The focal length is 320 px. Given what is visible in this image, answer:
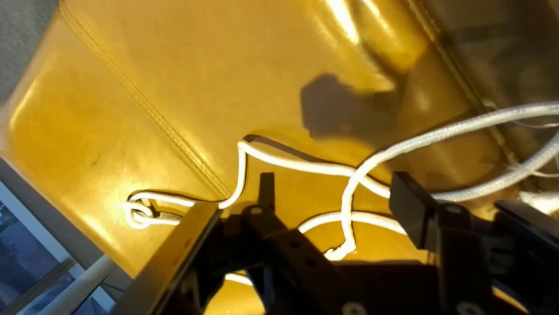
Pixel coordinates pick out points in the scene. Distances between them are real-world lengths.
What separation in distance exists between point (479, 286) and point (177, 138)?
0.267 m

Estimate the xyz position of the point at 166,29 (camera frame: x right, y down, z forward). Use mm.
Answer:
(-86, -98, 247)

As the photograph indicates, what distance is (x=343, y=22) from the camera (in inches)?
7.51

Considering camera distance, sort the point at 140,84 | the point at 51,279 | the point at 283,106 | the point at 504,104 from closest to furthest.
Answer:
the point at 504,104 < the point at 283,106 < the point at 140,84 < the point at 51,279

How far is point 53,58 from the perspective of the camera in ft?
1.020

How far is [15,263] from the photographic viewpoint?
82.94 inches

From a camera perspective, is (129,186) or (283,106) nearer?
(283,106)

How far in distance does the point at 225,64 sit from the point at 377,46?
0.110 meters

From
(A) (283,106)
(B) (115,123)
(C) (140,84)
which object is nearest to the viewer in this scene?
(A) (283,106)

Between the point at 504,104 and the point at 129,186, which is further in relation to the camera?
the point at 129,186

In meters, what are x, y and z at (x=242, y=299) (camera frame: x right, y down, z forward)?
(-0.041, 0.162, 0.365)

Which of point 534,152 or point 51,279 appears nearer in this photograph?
point 534,152

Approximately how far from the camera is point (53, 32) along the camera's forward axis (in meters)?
0.299

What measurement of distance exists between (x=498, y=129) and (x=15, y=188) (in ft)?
8.207

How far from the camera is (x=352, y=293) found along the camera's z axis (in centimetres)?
7.4

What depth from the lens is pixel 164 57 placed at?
0.261 m

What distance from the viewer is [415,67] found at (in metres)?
0.188

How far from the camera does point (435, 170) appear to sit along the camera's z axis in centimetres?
21.1

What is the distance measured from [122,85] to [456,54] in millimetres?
268

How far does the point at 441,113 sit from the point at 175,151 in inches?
8.96

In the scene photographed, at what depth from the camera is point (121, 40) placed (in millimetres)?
270

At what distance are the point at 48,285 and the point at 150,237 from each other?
2333mm

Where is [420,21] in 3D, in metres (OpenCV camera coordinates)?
(0.078, -0.075, 0.176)
